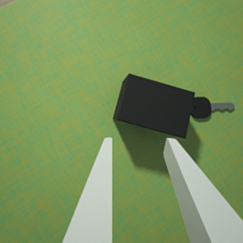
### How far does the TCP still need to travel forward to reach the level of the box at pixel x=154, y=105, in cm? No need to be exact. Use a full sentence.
The axial distance from the jaws to the box at pixel x=154, y=105 is 7 cm.

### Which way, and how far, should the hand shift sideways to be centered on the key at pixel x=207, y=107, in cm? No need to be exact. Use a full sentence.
With respect to the gripper tips, the lateral displacement of the key at pixel x=207, y=107 is 9 cm to the right.

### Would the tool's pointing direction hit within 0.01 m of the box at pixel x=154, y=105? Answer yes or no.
No.

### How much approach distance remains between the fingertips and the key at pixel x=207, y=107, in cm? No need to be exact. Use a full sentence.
Along the tool axis, the key at pixel x=207, y=107 sits beyond the tool tip by 10 cm.

